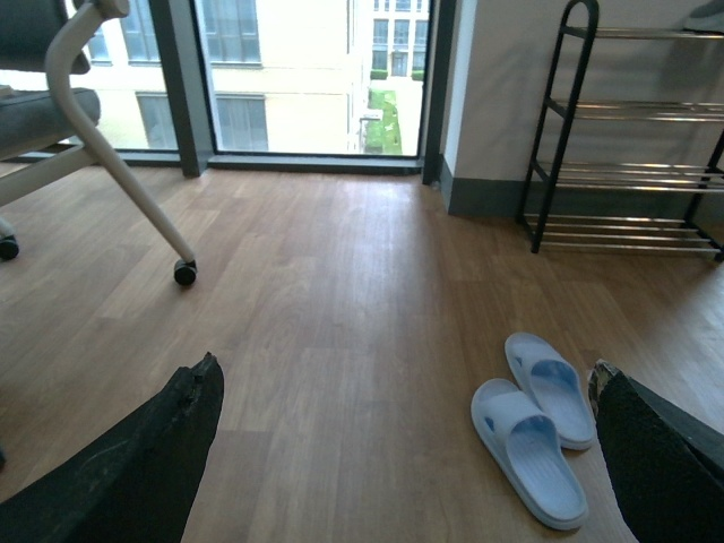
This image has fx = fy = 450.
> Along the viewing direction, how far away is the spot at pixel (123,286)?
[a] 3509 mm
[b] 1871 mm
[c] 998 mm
c
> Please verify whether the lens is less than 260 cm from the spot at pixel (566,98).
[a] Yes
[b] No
a
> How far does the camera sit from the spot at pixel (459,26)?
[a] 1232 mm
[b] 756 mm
a
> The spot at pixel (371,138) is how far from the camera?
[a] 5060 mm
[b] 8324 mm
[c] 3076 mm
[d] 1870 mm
d
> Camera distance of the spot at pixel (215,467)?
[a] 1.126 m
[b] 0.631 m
b
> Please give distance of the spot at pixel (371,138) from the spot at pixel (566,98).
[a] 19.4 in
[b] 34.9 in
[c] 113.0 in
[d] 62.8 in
b
